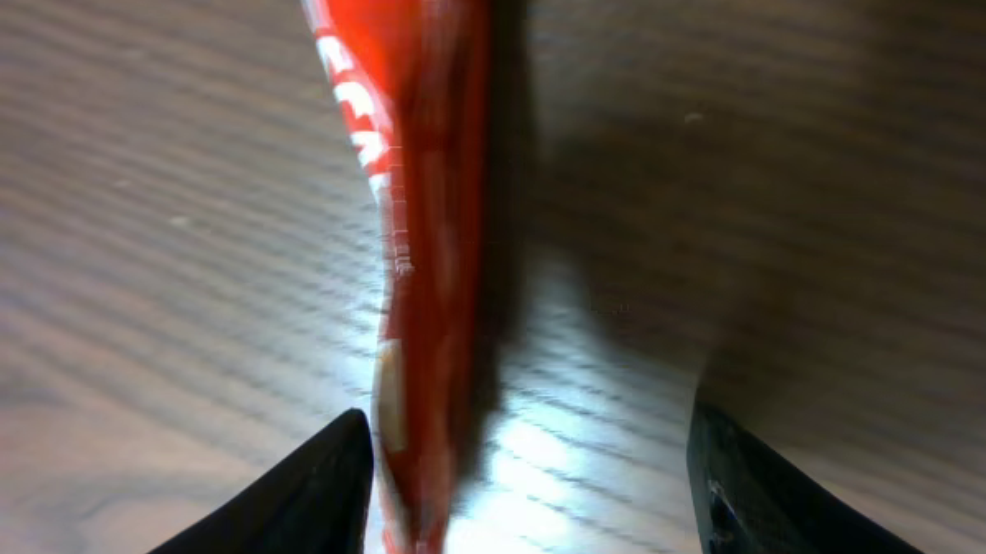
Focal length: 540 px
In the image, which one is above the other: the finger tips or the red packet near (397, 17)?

The red packet near (397, 17) appears above the finger tips in the image.

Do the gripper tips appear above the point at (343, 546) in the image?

Yes.

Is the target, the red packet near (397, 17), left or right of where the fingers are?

I'm going with left.

